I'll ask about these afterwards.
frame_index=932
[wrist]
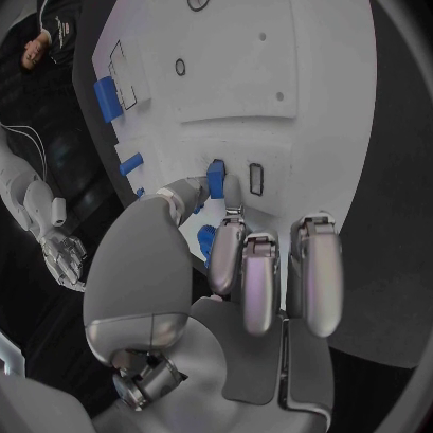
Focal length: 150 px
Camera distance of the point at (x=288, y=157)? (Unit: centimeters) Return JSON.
{"estimate_cm": 9}

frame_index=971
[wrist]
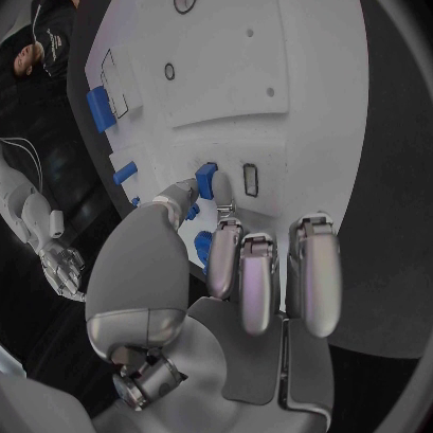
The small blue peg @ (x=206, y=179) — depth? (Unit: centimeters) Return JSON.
{"estimate_cm": 11}

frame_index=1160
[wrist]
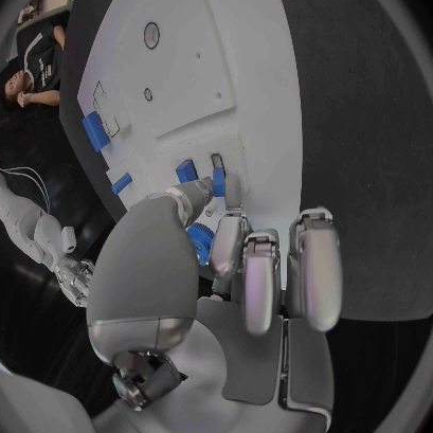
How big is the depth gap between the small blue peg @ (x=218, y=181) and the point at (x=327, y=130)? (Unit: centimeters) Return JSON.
{"estimate_cm": 4}

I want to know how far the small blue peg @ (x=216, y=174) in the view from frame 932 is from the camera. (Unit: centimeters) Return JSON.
{"estimate_cm": 11}

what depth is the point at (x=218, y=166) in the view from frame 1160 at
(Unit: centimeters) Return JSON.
{"estimate_cm": 14}

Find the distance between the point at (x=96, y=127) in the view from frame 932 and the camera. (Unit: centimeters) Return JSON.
{"estimate_cm": 27}

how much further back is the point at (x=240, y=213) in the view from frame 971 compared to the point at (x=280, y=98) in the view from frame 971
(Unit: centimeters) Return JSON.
{"estimate_cm": 7}

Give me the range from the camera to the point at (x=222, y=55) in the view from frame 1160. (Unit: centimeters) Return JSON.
{"estimate_cm": 8}

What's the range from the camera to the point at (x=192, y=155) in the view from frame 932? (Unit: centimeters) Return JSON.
{"estimate_cm": 14}

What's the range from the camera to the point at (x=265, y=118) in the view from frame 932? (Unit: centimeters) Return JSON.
{"estimate_cm": 9}

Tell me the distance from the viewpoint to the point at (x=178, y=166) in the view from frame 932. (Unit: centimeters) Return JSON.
{"estimate_cm": 17}

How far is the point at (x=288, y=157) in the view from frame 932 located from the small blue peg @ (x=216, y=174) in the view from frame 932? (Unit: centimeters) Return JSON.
{"estimate_cm": 6}

